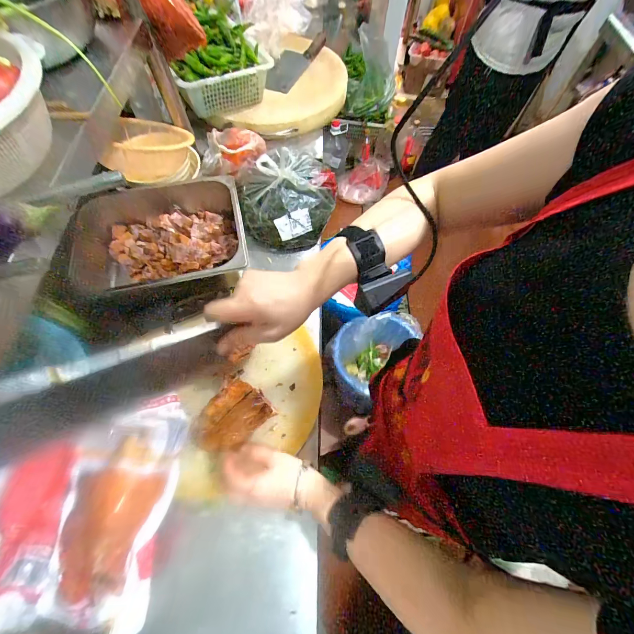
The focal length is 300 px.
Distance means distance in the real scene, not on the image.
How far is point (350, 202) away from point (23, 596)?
179.7 cm

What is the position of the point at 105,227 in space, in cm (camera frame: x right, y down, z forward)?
(-44.7, -18.9, 63.6)

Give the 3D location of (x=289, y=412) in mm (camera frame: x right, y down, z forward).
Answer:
(-47, 162, 509)

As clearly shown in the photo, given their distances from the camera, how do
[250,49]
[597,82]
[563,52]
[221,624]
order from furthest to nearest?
[597,82] → [563,52] → [250,49] → [221,624]

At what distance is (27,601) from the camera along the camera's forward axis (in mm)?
387

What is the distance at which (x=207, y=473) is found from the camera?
0.464 m

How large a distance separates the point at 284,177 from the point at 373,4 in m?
1.673

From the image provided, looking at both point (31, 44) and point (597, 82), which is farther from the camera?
point (597, 82)

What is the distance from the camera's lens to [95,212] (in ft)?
2.028

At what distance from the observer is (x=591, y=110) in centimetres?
24.4

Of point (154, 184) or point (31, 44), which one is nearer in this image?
point (31, 44)

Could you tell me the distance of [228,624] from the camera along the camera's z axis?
17.09 inches

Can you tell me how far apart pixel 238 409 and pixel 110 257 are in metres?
0.450

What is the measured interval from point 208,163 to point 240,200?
4.05 inches

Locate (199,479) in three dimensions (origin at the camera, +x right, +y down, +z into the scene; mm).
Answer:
(-179, 247, 457)

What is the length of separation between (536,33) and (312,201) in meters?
1.081

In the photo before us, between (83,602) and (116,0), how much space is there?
0.872m

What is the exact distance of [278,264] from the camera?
67.5 cm

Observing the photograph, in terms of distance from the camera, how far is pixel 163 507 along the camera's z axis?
42.5 centimetres

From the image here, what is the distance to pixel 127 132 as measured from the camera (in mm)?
648

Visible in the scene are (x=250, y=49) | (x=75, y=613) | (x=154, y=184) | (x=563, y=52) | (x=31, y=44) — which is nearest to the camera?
(x=31, y=44)

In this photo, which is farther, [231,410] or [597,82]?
[597,82]

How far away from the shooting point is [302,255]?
68.0 centimetres
